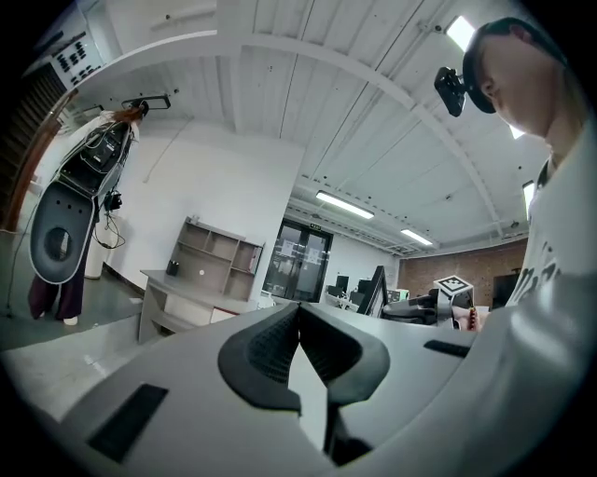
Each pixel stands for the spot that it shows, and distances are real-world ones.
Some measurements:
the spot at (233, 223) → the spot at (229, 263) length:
0.43 m
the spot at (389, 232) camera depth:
3.76 m
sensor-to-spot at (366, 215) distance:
2.48 m
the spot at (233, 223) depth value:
1.43 m
